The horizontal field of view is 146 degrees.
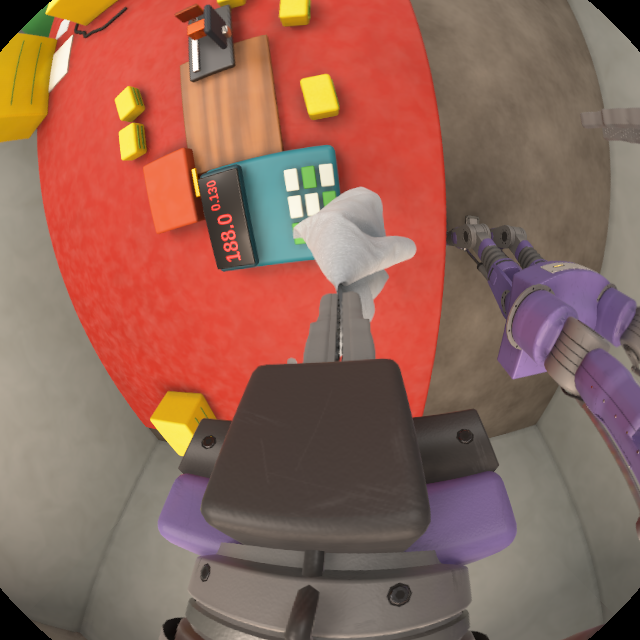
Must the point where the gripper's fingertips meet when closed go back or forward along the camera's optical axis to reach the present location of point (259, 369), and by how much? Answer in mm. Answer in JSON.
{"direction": "back", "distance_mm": 116}

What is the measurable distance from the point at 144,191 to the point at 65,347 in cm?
221.7

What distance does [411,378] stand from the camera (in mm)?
718

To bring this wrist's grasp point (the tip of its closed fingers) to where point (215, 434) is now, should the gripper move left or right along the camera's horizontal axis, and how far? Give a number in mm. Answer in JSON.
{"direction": "left", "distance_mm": 44}

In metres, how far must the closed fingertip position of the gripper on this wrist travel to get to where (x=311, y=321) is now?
0.48

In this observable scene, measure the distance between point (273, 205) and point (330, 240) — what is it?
1.082 ft

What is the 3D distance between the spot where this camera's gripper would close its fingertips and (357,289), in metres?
0.04

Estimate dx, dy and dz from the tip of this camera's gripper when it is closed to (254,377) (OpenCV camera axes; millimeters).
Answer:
(-28, 22, -119)

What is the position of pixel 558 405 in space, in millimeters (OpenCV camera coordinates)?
(2462, 883, 1653)

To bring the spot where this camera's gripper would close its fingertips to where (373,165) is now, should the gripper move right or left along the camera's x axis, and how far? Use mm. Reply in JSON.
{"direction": "right", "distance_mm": 97}

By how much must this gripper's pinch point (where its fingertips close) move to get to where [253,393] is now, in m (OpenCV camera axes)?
(-0.027, 0.024, -0.123)

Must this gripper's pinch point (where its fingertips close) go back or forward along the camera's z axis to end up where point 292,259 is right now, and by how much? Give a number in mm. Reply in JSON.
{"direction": "forward", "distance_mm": 353}

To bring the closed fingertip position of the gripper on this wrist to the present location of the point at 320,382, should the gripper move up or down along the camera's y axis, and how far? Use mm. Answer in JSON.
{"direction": "down", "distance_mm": 22}

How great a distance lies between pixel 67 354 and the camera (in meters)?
1.48

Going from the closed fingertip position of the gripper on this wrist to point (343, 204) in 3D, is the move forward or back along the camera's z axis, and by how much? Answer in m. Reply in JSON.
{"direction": "forward", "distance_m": 0.090}

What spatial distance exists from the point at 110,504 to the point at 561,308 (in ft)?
11.61

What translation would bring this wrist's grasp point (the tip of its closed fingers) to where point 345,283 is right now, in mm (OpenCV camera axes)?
(3, -14, 0)

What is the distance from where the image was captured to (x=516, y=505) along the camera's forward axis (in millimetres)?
1340

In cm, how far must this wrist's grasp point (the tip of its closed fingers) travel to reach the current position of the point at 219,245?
40.4

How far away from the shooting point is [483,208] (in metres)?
1.08
